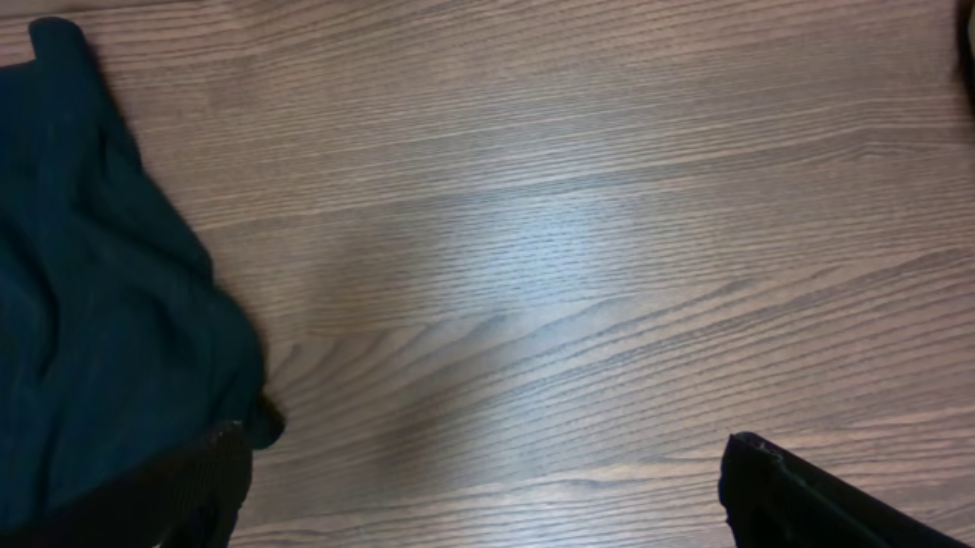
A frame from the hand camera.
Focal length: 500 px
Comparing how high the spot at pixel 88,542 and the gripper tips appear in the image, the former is lower.
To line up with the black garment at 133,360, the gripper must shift left.
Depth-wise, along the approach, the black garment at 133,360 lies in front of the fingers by 18.4 cm.
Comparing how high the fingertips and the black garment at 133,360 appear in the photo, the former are lower.
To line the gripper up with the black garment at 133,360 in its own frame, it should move 22.6 cm to the left and 11.3 cm down.
